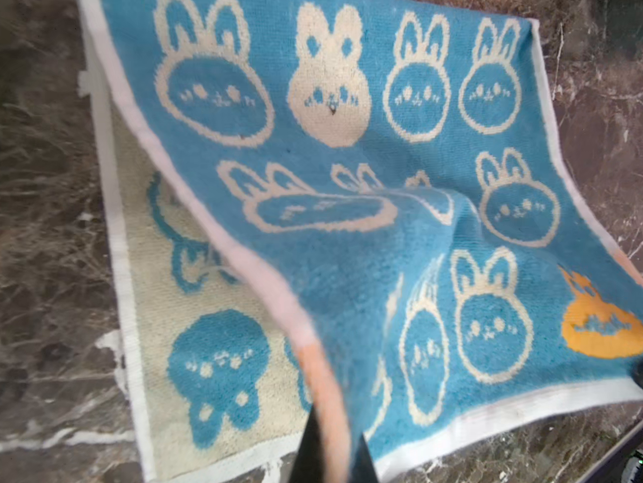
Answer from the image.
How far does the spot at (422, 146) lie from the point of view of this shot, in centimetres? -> 20.4
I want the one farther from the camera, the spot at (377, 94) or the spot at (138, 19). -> spot at (377, 94)
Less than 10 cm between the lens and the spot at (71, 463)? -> no
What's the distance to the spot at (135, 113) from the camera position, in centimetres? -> 13.2
